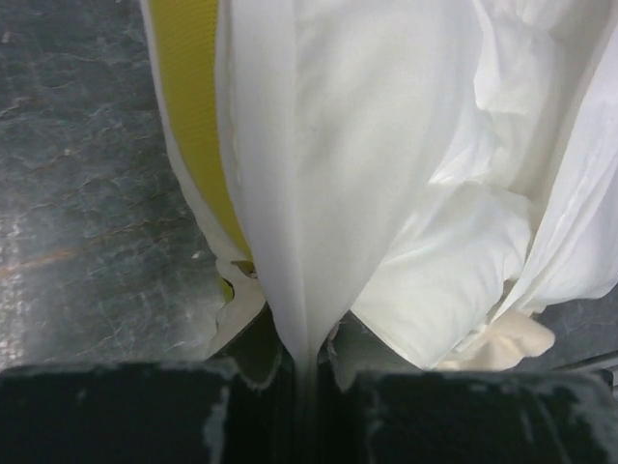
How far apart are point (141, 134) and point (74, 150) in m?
0.042

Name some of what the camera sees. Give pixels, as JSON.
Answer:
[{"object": "yellow band", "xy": [187, 106]}]

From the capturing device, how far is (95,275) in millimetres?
275

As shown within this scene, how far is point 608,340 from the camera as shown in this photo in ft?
1.882

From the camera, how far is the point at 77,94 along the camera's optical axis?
0.265 meters

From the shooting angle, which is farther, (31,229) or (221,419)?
(31,229)

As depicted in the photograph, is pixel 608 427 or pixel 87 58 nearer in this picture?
pixel 608 427

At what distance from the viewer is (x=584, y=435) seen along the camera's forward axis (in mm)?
30

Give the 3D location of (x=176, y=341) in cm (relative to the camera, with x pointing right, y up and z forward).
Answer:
(-9.6, -7.9, 30.1)

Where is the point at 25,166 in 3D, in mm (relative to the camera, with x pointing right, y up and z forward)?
(-173, 40, 254)

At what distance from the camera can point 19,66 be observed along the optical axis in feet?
0.822

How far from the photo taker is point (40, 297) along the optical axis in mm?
261

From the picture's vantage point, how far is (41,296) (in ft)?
0.857

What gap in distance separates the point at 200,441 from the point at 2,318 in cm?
28.7

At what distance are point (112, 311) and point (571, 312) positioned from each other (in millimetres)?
532

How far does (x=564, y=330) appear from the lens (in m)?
0.521

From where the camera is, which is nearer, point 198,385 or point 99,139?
point 198,385

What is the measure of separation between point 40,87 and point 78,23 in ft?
0.157
